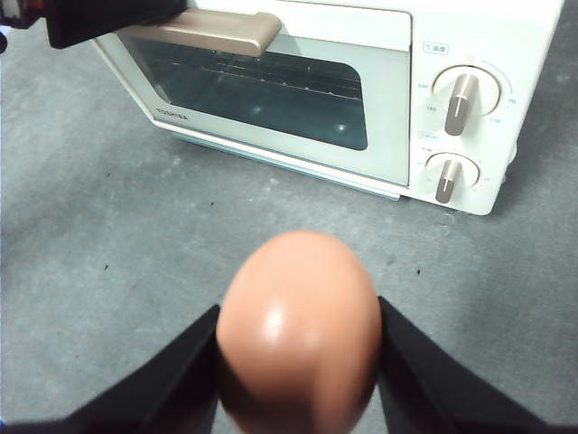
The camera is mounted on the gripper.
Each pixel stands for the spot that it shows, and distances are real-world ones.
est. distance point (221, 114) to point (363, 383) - 0.335 m.
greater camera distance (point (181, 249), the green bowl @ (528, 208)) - Green bowl not found.
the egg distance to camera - 0.088 m.
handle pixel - (209, 35)
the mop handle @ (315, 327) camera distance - Mop handle not visible.
